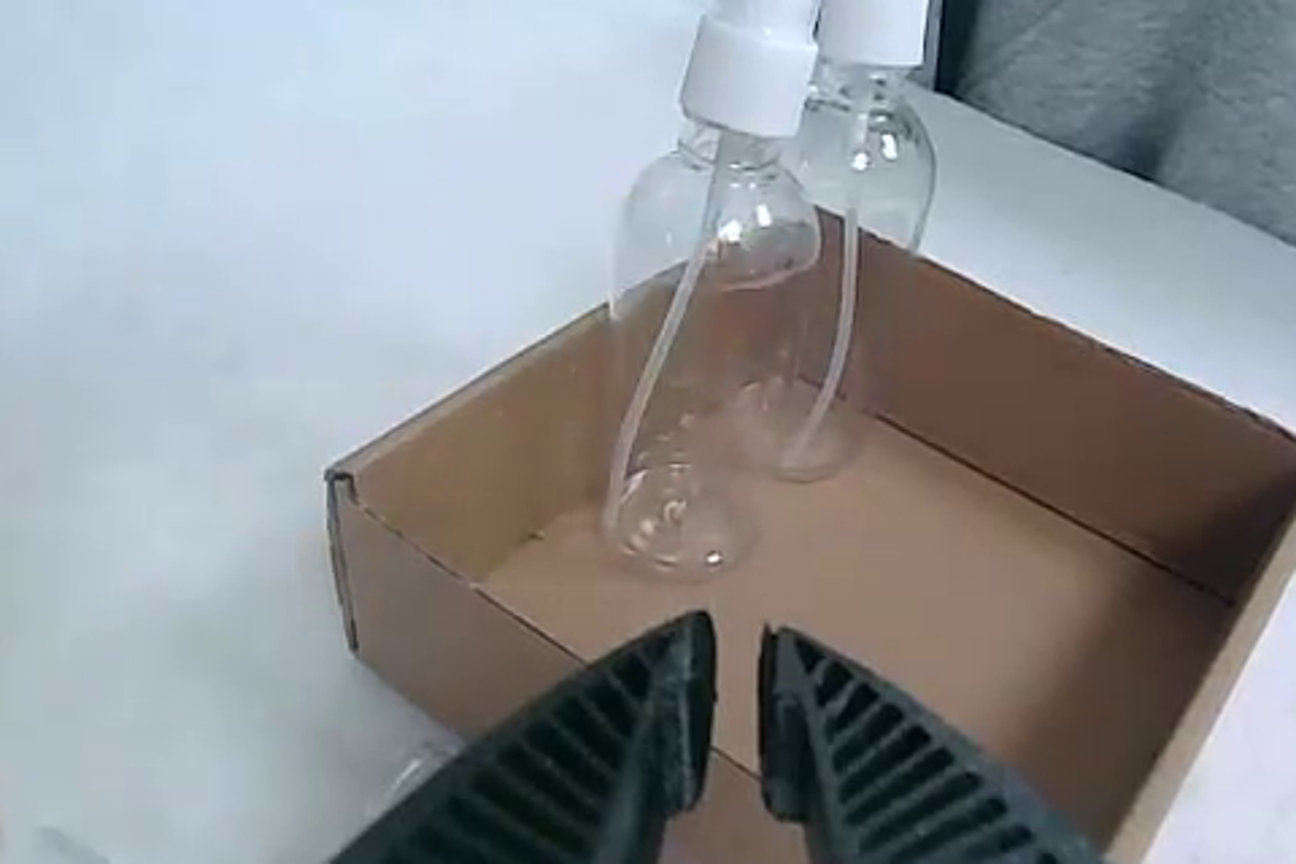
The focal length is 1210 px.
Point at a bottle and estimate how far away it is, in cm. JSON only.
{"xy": [722, 228], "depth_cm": 24.4}
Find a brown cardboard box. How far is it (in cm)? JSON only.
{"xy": [1057, 546], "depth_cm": 31.5}
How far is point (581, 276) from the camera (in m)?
0.387
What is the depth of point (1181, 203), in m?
0.477
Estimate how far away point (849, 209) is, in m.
0.279
